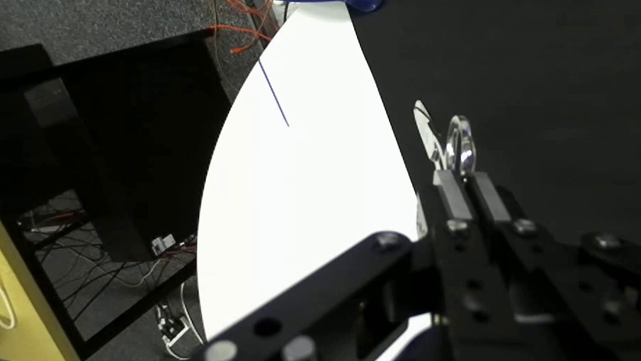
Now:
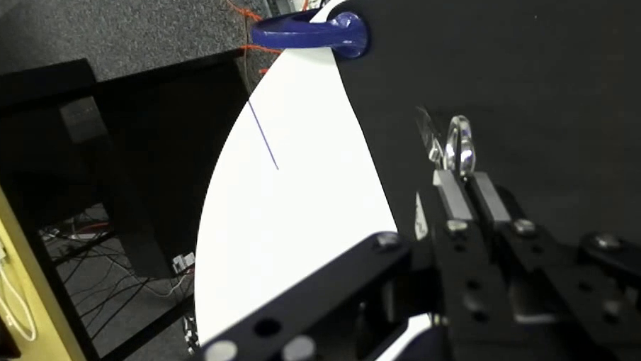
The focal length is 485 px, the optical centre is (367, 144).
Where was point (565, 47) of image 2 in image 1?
out of view
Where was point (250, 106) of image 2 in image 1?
[260, 65]
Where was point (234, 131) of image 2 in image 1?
[243, 92]
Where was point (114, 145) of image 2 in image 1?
[86, 128]
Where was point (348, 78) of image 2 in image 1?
[363, 33]
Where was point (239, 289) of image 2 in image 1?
[245, 250]
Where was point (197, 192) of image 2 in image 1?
[173, 174]
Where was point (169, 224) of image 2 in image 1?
[146, 206]
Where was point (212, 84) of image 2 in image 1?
[183, 65]
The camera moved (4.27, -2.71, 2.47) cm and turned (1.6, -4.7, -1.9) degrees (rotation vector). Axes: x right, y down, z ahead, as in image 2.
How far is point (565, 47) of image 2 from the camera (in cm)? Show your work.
Match in image 1: out of view, so can't triangulate
Depth: about 26.0 cm
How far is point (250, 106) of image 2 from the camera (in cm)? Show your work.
Match in image 1: (260, 65)
Lens distortion: small
With the camera's turn undone = (260, 65) rotated by (-1.6, 4.7, 1.9) degrees = (304, 77)
Parallax in x = 304 - 250 = 54 px
Pixels from centre = 304 - 367 = -63 px
Depth = (focal length * move right - pixels from centre * move ahead) / parallax = (485 * 4.27 - (-63) * 2.47) / 54 = (2070.95 - (-155.61)) / 54 = 2226.56 / 54 = 41.2 cm
